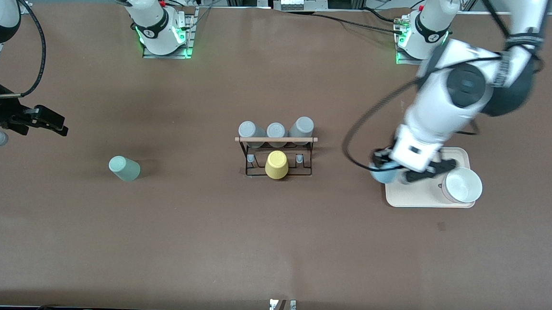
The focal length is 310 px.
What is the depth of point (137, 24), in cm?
113.6
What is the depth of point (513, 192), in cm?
108.4
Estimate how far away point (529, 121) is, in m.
1.175
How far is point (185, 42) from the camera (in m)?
1.294
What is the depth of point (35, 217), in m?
1.058
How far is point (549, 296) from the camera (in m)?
0.979
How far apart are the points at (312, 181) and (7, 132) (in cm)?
114.8
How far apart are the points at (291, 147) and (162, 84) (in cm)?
57.2
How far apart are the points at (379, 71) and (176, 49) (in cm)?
83.1
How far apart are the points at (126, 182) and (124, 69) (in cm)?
48.1
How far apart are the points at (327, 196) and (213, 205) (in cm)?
39.3
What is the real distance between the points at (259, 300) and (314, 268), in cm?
19.8
